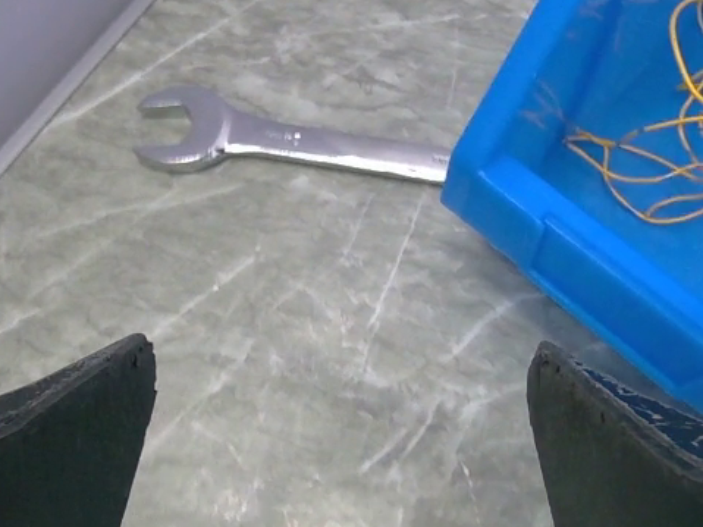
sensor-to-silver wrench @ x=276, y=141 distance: 30.2 centimetres
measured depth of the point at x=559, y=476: 12.1 centimetres
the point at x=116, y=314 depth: 26.8 centimetres
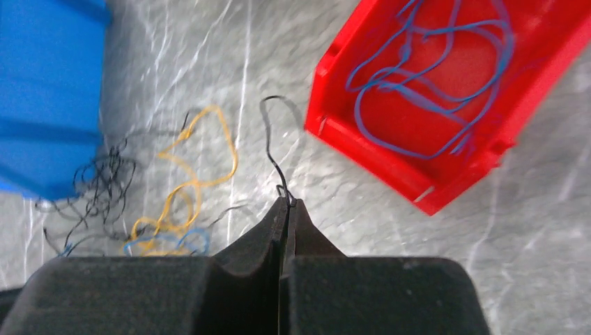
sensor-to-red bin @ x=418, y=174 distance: 21.1 centimetres
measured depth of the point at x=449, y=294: 3.0 centimetres
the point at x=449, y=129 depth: 24.2 centimetres
